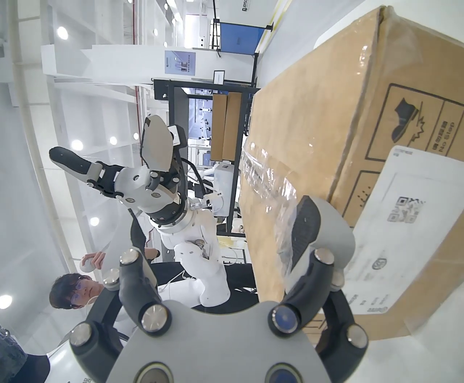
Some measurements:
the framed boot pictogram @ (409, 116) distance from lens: 3.0 inches
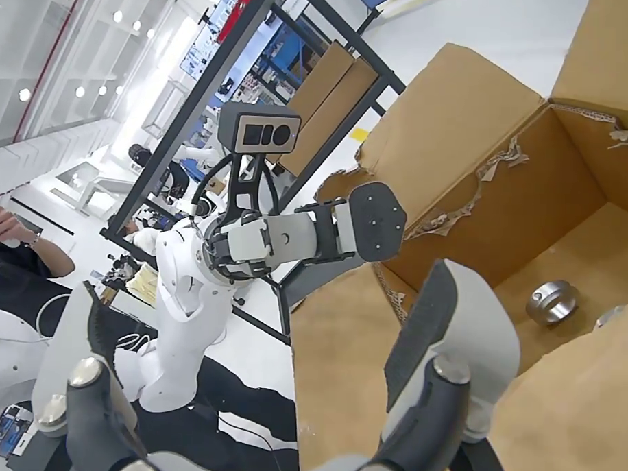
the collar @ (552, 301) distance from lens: 13.0 inches
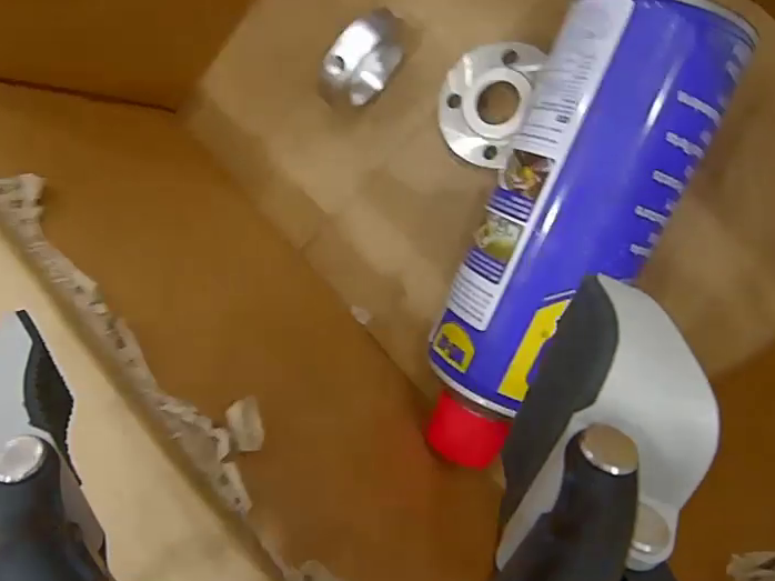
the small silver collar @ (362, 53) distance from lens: 10.0 inches
